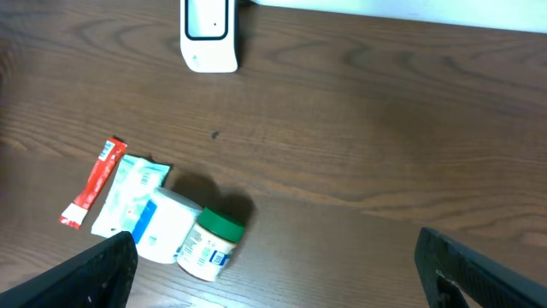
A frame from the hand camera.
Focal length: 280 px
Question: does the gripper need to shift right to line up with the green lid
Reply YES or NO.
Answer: NO.

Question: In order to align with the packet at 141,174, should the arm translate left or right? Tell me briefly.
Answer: From what I can see, left.

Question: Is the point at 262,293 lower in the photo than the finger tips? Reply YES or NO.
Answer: YES.

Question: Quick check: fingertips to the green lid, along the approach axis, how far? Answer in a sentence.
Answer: I'd say 23.0 centimeters.

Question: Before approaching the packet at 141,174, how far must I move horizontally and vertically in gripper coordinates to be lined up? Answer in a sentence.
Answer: You'd move 20.9 centimeters left and 14.5 centimeters down.

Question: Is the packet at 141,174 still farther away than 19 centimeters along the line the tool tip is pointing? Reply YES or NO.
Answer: YES.

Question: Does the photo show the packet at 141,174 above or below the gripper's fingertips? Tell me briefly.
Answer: In the photo, the packet at 141,174 is above the gripper's fingertips.

